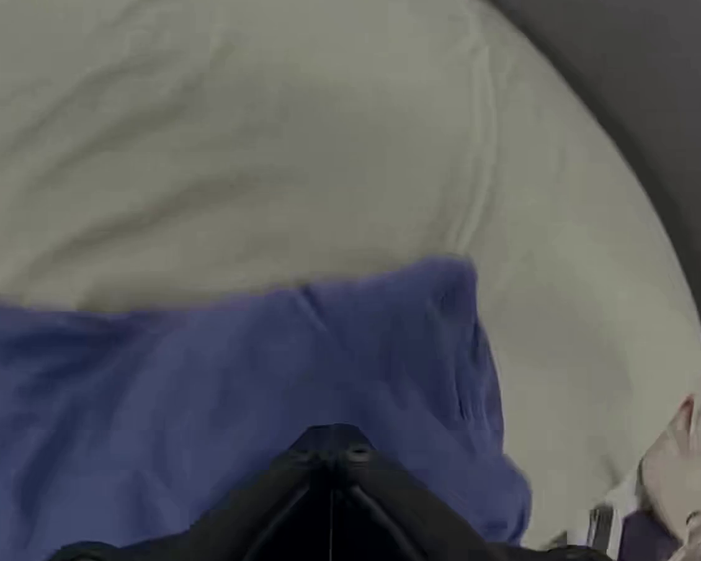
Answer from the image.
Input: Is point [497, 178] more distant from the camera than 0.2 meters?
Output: yes
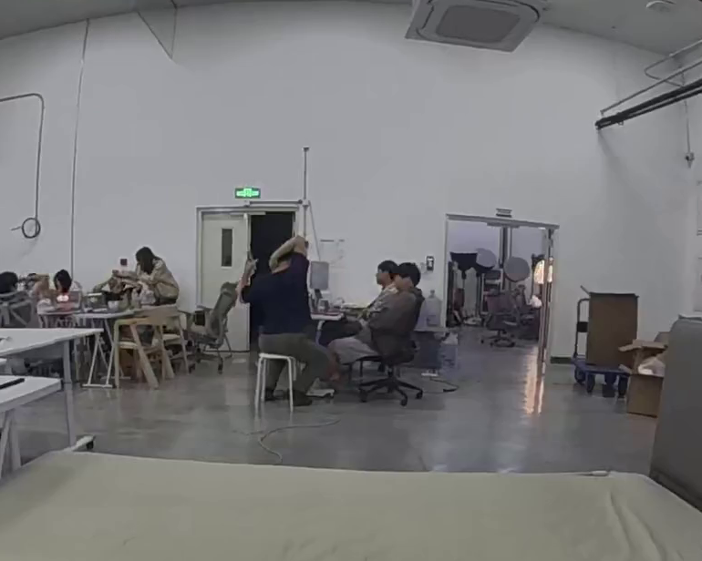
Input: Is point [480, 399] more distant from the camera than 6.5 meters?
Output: no
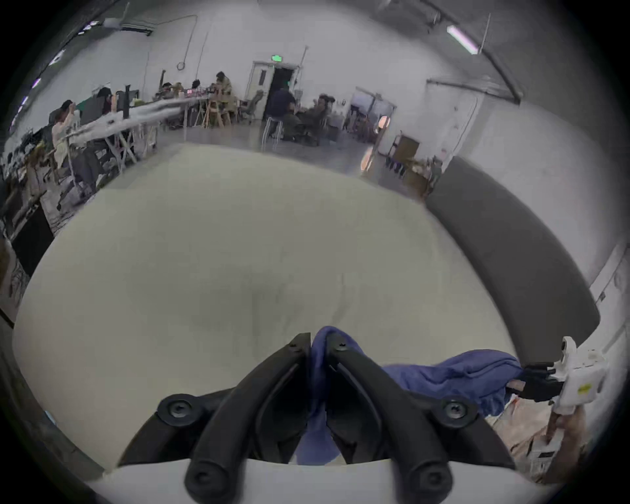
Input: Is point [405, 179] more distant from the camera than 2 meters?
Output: yes
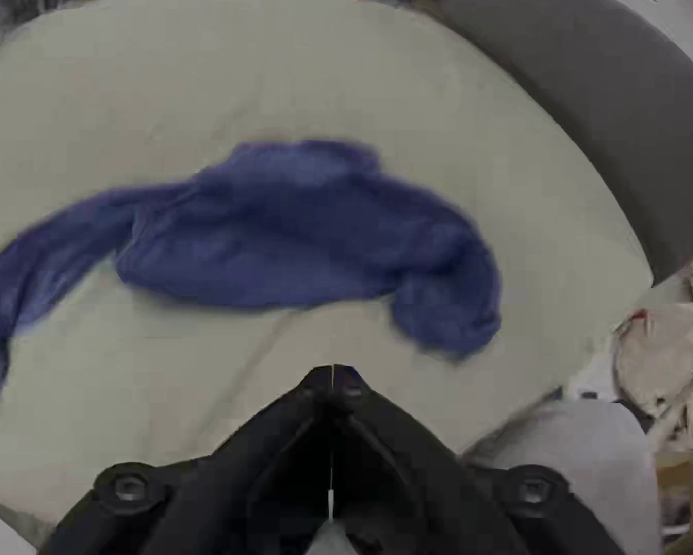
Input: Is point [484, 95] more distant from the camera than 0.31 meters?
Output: yes
